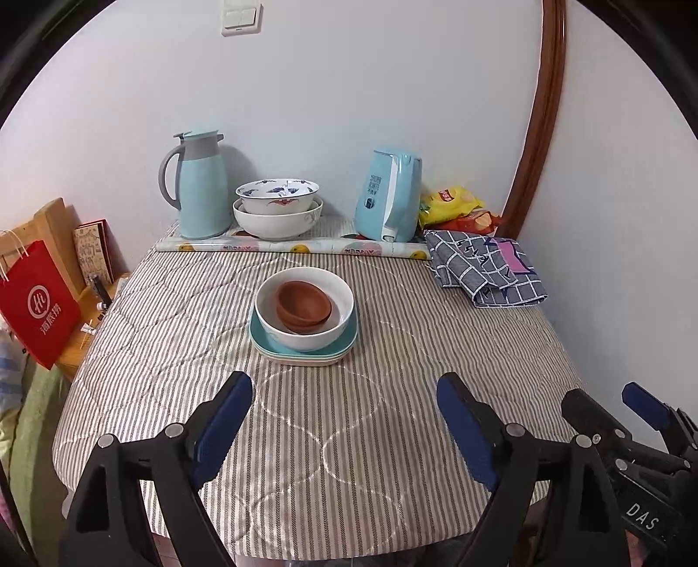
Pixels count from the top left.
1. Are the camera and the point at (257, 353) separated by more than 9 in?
Yep.
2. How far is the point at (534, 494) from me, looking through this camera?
21.8 cm.
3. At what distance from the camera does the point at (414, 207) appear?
55.0 cm.
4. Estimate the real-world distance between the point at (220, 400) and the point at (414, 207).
55.9 cm.
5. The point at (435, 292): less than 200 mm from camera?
Nope.
